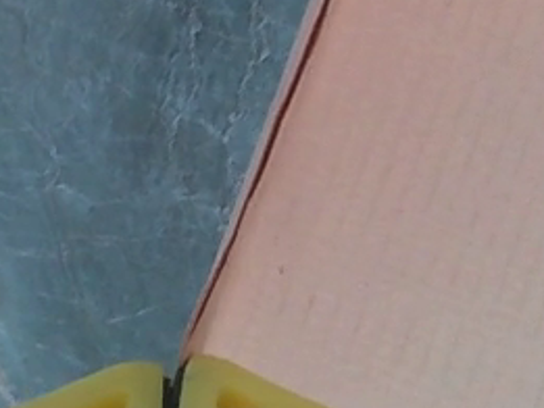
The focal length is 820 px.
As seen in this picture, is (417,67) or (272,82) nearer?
(417,67)

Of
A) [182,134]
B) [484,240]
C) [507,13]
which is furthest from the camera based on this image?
[182,134]

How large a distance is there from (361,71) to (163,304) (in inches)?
4.73

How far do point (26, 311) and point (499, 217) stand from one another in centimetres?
18.5

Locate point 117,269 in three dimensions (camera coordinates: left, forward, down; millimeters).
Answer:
(52, 273, 22)

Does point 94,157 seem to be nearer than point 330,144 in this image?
No

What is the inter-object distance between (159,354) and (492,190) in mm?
142

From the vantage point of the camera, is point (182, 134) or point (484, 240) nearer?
point (484, 240)

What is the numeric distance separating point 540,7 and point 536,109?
22 mm

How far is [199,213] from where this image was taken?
0.806 ft

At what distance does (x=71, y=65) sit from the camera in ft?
0.762

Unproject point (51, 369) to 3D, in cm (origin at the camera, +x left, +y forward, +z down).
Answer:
(8.6, 31.9, 6.4)

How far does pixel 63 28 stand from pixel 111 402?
0.548ft

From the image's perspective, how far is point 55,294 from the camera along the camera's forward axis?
29.3 cm

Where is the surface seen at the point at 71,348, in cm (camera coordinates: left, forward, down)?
(7.5, 30.6, 5.4)

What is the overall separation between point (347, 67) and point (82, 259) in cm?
13.0

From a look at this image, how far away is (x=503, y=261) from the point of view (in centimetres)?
19.9

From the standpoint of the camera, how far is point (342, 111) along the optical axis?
196 millimetres

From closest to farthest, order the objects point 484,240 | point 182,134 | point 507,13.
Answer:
point 507,13 < point 484,240 < point 182,134

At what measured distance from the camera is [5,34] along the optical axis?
235mm

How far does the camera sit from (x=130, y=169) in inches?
9.70

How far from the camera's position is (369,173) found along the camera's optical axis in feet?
0.669

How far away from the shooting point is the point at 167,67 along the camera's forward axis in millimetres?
221
